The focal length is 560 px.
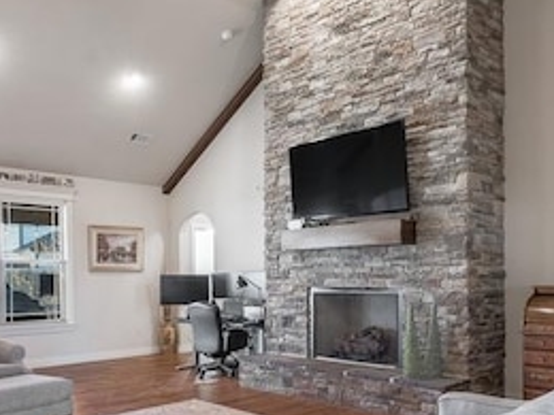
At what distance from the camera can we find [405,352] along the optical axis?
470 cm

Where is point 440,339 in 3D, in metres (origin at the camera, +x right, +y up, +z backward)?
(1.37, -1.14, -4.66)

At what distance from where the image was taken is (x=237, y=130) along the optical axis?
8.20 metres

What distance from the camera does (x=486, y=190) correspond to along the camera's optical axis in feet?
16.1

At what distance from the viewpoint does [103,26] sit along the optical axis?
6.39 m

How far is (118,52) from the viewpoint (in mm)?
6775

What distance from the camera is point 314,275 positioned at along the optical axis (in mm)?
5757

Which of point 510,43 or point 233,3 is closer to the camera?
point 510,43

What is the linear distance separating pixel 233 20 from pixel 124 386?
4423mm

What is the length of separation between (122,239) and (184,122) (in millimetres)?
2044

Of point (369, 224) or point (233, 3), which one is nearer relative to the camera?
point (369, 224)

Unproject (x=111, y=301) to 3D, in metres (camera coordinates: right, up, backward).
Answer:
(-2.50, -1.45, -8.31)

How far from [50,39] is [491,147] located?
465 cm

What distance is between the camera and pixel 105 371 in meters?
6.89

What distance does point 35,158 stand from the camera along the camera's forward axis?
7.71 meters

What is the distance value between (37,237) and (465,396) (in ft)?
22.5

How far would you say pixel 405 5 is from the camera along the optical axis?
529 cm

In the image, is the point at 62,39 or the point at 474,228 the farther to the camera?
the point at 62,39

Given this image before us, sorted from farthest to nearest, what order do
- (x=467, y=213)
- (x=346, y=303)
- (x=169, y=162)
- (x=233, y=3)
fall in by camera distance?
1. (x=169, y=162)
2. (x=233, y=3)
3. (x=346, y=303)
4. (x=467, y=213)

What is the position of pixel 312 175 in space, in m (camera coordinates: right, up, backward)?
(0.35, 0.28, -5.79)

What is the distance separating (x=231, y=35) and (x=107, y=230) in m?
3.40

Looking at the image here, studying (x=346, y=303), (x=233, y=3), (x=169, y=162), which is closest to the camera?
(x=346, y=303)

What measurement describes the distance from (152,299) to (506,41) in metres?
6.08
